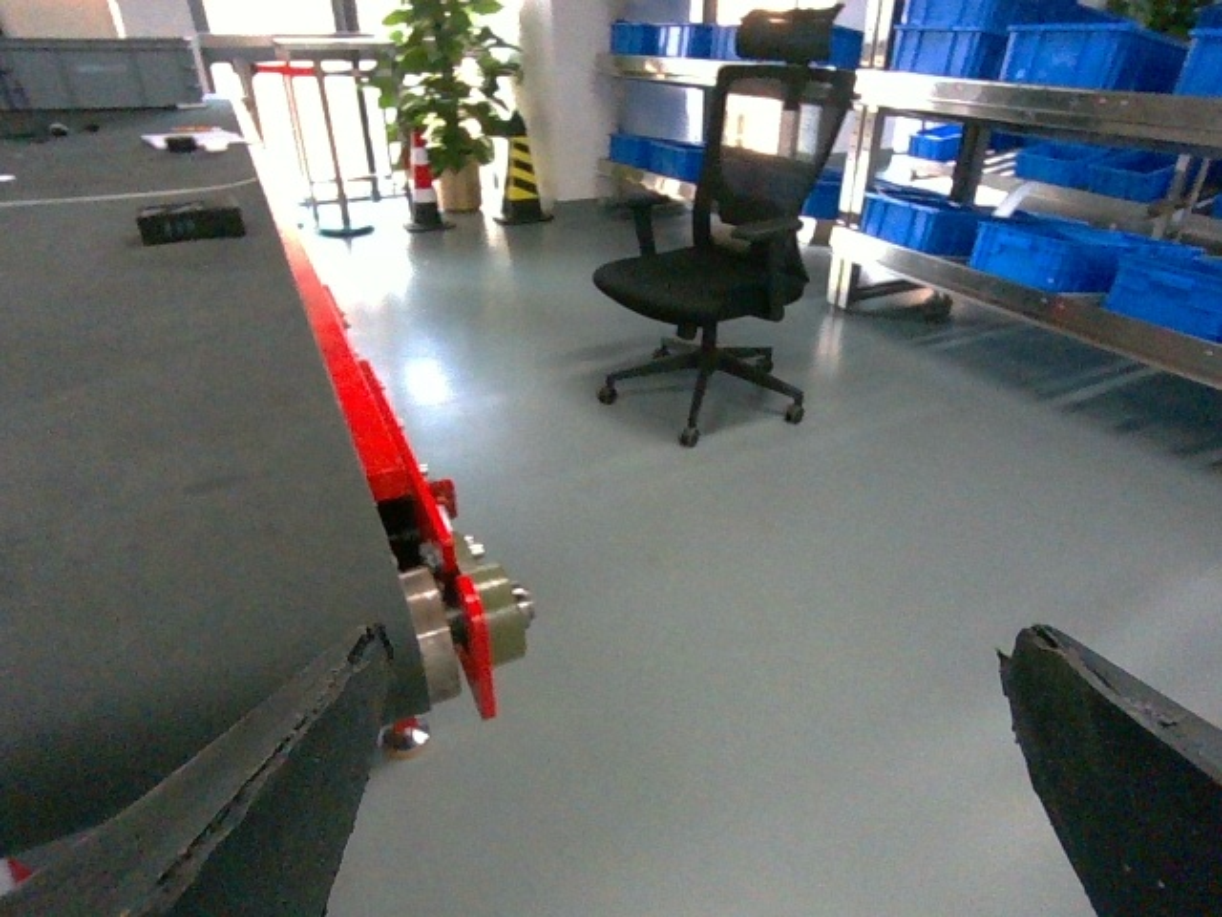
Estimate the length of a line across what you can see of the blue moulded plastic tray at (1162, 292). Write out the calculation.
Actual size ≈ 18.0 cm
Opposite edges: (1162, 260), (1162, 325)
Size in pixels = 325 - 260 = 65 px
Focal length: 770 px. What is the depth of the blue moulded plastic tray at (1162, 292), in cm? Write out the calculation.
Distance from the camera = focal length · actual size / size in pixels = 770 · 18.0 / 65 = 213.2 cm
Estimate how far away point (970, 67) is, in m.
2.392
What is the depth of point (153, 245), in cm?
111.4
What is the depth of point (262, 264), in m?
1.030
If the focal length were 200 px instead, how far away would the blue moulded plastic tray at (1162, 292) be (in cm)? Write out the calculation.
Distance from the camera = focal length · actual size / size in pixels = 200 · 18.0 / 65 = 55.4 cm
